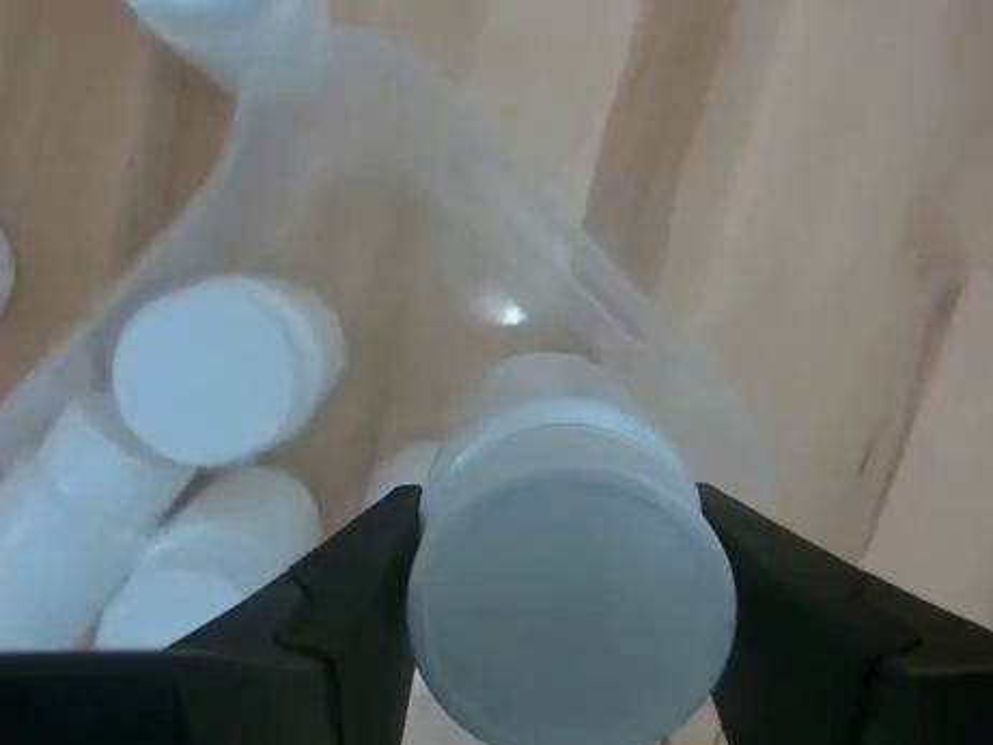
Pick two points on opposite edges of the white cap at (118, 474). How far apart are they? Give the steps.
Real size ≈ 3.4 cm
Edge pixels: (56, 421), (162, 513)
Size in the image = √((162 − 56)² + (513 − 421)²) = 140 px
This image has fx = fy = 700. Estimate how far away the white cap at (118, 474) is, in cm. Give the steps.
Distance from the camera = focal length × real size / size in the image = 700 × 3.4 / 140 = 17.0 cm
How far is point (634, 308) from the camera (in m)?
0.220
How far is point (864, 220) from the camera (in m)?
0.223
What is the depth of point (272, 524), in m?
0.177
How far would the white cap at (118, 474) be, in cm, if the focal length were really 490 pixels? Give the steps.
Distance from the camera = focal length × real size / size in the image = 490 × 3.4 / 140 = 11.9 cm
